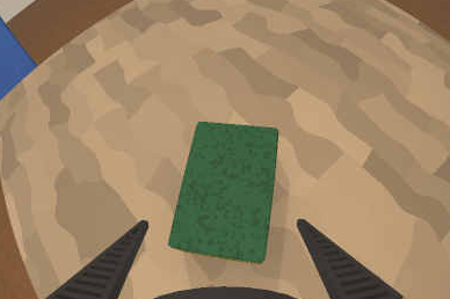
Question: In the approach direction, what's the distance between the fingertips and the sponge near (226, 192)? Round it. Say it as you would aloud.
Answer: five centimetres

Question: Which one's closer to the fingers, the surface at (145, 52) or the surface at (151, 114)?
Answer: the surface at (151, 114)

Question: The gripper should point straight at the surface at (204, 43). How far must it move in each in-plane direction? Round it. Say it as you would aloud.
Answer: two centimetres left, thirteen centimetres up

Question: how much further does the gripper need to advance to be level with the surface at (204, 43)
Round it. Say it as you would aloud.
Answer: twenty-three centimetres

